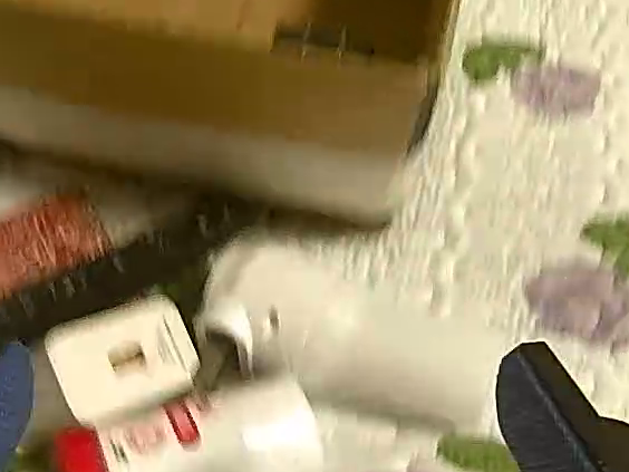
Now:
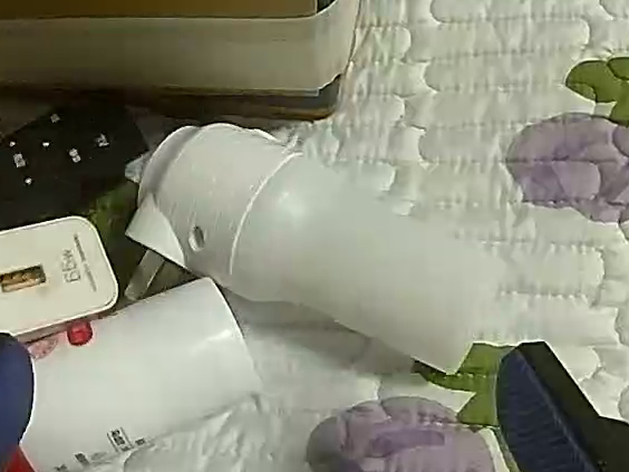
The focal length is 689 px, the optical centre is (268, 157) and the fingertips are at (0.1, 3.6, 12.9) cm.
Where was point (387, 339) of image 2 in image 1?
[417, 428]
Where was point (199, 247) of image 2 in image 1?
[270, 334]
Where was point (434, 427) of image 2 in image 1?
out of view
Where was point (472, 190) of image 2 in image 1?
[495, 312]
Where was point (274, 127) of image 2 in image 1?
[333, 237]
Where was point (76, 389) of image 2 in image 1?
[160, 452]
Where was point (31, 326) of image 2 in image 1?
[135, 401]
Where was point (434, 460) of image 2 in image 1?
out of view
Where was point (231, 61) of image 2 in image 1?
[312, 183]
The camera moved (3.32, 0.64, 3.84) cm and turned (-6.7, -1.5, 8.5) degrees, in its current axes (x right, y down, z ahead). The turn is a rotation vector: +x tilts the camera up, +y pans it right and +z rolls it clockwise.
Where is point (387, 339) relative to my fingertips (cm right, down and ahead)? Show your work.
Match in image 1: (417, 428)
Lens distortion: too large to triangulate
Estimated depth ≈ 16.8 cm
Right of the camera ≈ 3.0 cm
Down from the camera ≈ 4.6 cm
From the fingertips = (right, down, depth) - fingertips = (3.0, 4.6, 16.8) - (0.1, 3.6, 12.9) = (2.9, 1.0, 3.9) cm
Between the fingers? no
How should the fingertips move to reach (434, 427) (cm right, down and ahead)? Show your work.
Match in image 1: out of view, so can't triangulate
Estimated depth ≈ 15.7 cm
Right of the camera ≈ 4.1 cm
Down from the camera ≈ 6.6 cm
From the fingertips = (right, down, depth) - fingertips = (4.1, 6.6, 15.7) - (0.1, 3.6, 12.9) = (4.0, 3.0, 2.8) cm
Between the fingers? no
